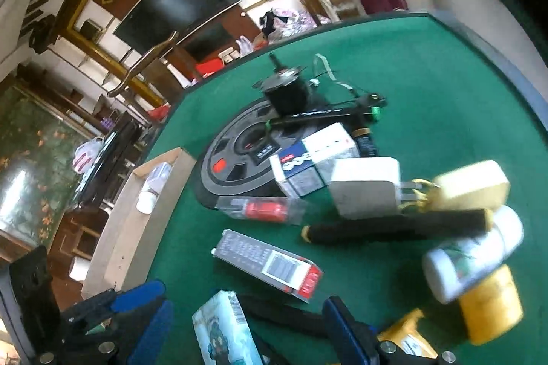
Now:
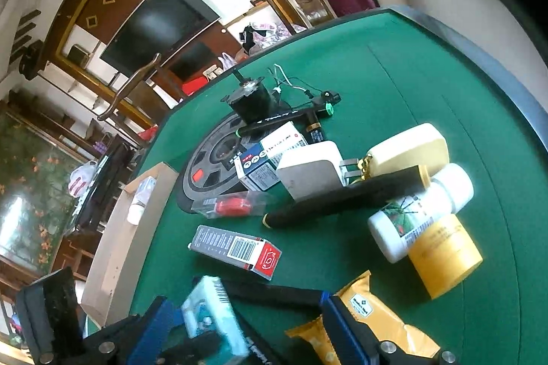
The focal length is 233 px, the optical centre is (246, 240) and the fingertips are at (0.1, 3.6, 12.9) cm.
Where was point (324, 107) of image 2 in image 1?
[370, 110]
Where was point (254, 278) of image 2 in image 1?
[290, 300]
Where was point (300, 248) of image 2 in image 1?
[342, 271]
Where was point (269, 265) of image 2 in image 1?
[310, 288]
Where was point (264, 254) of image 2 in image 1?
[308, 277]
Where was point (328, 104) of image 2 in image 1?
[375, 108]
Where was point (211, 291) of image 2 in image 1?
[227, 309]
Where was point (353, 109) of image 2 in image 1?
[398, 116]
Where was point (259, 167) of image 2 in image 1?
[302, 171]
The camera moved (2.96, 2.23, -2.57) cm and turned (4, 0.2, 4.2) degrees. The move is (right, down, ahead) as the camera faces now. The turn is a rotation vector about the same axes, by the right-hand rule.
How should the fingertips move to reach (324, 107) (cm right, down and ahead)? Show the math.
In image 1: (370, 110)
Lens distortion: too large to triangulate
Depth ≈ 23.3 cm
Right of the camera ≈ 9.3 cm
Down from the camera ≈ -15.9 cm
From the fingertips = (right, down, depth) − fingertips = (9.3, -15.9, 23.3) − (0.1, 3.6, 12.9) = (9.2, -19.5, 10.4) cm
Between the fingers? no
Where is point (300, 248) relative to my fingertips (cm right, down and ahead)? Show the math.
In image 1: (342, 271)
Lens distortion: too large to triangulate
Depth ≈ 19.3 cm
Right of the camera = (x − centre x) × depth / focal length = (300 − 246) × 19.3 / 233 = 4.5 cm
Down from the camera = (y − centre y) × depth / focal length = (248 − 240) × 19.3 / 233 = 0.7 cm
From the fingertips = (right, down, depth) − fingertips = (4.5, 0.7, 19.3) − (0.1, 3.6, 12.9) = (4.4, -2.9, 6.4) cm
Between the fingers? no
